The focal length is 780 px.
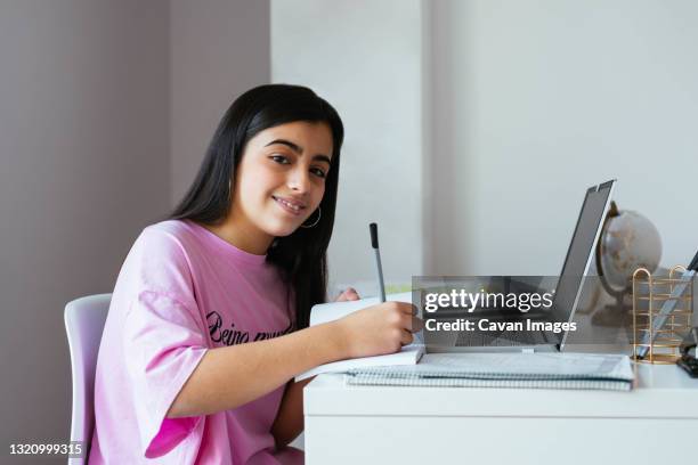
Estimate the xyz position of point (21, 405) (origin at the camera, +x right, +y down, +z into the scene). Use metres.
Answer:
(-0.72, 0.38, 1.73)

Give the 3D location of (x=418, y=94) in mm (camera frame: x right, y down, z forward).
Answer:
(184, -369, 2082)

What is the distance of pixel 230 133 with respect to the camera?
1.23 meters

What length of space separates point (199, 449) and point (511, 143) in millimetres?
1403

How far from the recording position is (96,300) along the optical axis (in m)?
1.18

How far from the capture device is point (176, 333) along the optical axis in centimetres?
95

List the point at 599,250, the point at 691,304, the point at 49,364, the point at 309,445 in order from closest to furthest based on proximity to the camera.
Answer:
the point at 309,445 → the point at 691,304 → the point at 599,250 → the point at 49,364

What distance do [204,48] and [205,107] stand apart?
19 cm

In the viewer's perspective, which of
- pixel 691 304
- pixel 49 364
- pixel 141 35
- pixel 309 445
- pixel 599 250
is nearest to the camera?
pixel 309 445

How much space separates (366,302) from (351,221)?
975 mm

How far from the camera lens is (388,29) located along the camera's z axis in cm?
209

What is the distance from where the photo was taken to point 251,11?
2.46 metres

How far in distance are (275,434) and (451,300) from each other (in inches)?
17.6

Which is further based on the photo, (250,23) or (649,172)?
(250,23)

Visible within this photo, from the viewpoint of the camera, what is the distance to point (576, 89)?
210 cm

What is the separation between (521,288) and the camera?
5.74ft

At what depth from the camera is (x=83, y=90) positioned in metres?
2.01

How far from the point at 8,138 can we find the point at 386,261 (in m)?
0.96

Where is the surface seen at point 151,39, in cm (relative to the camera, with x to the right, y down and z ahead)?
(-61, -59, 240)

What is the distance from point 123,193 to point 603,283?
137 cm

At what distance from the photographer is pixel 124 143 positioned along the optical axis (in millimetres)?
2225

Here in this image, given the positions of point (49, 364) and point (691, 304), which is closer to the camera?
point (691, 304)

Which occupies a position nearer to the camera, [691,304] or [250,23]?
[691,304]
